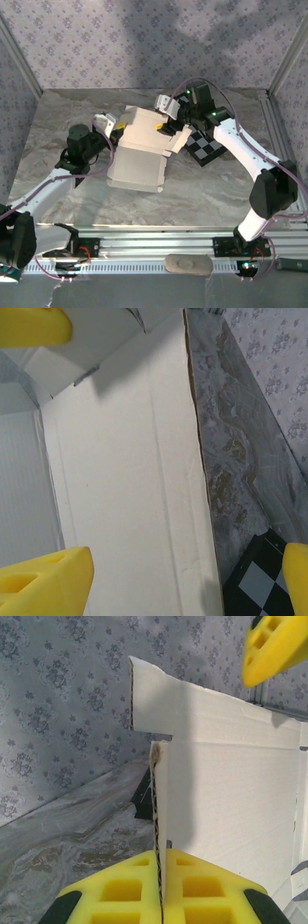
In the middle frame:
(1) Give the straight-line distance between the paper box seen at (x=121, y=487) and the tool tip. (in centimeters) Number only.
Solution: 6.8
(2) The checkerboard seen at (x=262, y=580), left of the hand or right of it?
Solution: right
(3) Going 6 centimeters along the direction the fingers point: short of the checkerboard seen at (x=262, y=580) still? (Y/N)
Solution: Y
